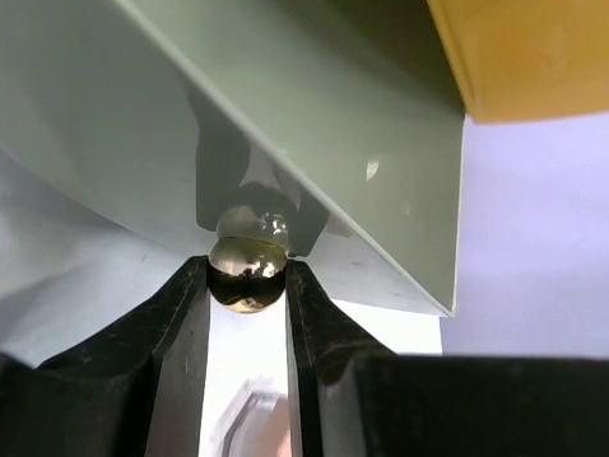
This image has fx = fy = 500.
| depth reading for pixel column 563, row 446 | 1.3 inches |
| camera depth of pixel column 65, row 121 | 3.8 inches |
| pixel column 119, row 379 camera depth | 2.3 inches |
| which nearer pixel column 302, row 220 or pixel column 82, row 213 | pixel column 302, row 220 |
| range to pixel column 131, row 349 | 3.1 inches |
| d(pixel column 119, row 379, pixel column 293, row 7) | 7.4 inches |
